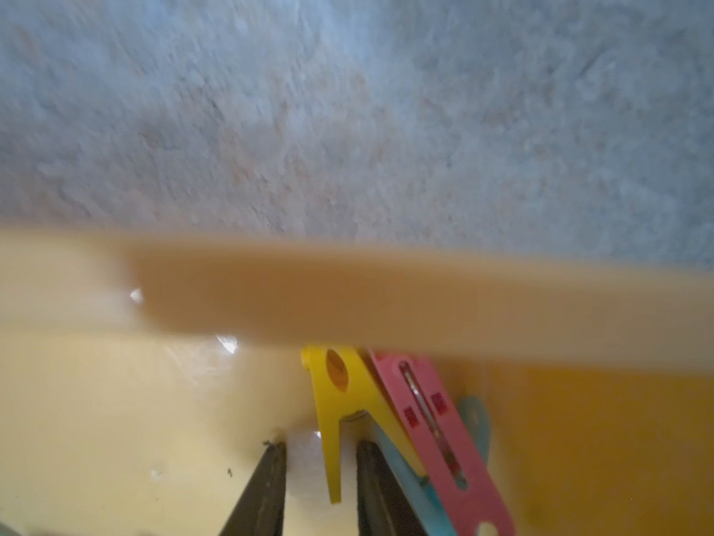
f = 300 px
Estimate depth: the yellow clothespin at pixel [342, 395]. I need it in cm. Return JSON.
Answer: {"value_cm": 8.1}
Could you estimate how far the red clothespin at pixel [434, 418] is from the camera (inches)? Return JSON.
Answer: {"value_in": 3.0}
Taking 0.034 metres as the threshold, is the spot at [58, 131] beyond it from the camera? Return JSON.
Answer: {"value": true}
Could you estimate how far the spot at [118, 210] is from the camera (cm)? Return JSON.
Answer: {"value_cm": 7.6}
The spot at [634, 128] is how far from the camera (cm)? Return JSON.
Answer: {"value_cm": 8.8}
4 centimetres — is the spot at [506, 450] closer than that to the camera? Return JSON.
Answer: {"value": false}
